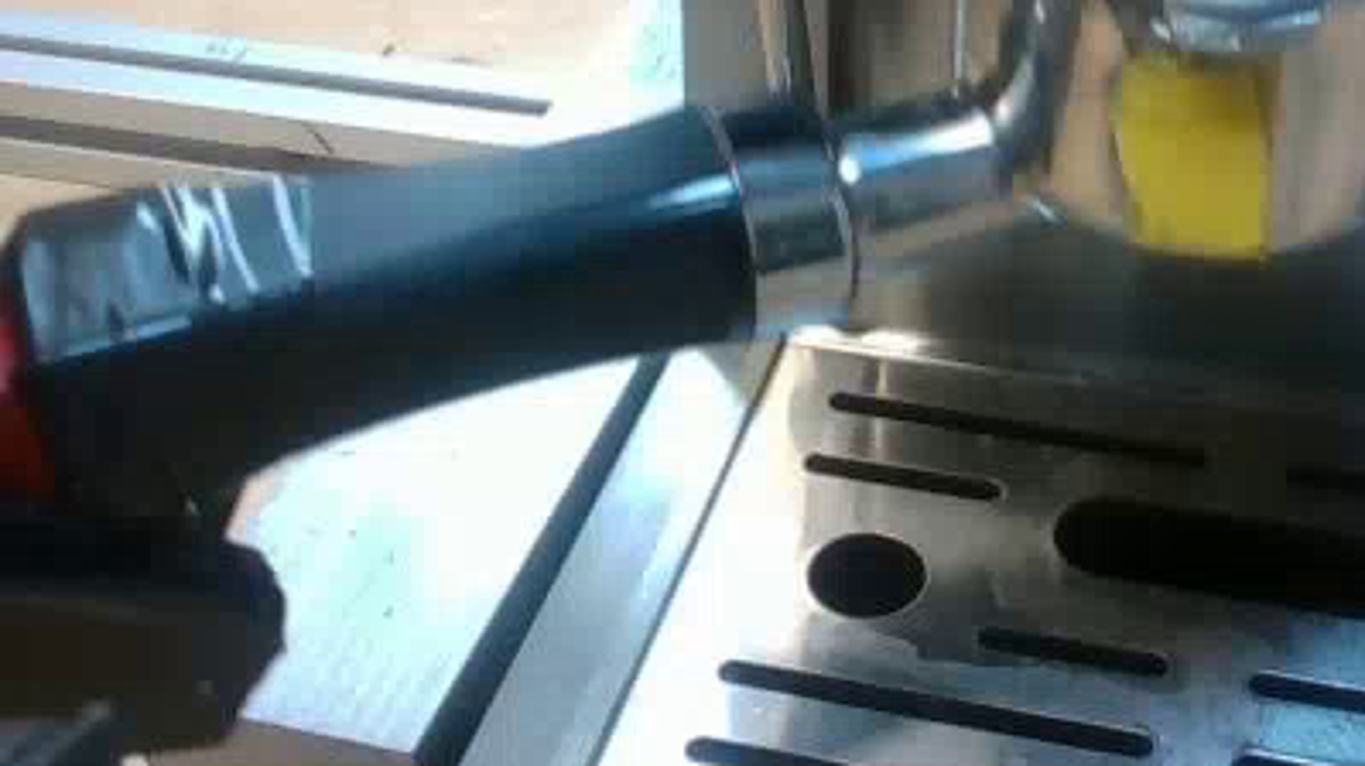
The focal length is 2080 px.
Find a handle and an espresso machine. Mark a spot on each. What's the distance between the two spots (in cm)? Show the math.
Handle: at (213, 329), depth ~ 20.3 cm
Espresso machine: at (1240, 603), depth ~ 32.6 cm
Gap in the image plane ~ 12.8 cm
Depth gap = 32.6 - 20.3 = 12.3 cm
Total distance = sqrt(gap in the image plane**2 + depth gap**2) = sqrt(12.8**2 + 12.3**2) = 17.8 cm
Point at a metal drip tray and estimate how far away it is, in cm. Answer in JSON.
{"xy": [1195, 750], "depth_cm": 30.3}
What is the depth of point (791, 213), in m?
0.226
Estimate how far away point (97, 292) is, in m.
0.205
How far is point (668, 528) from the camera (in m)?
0.346
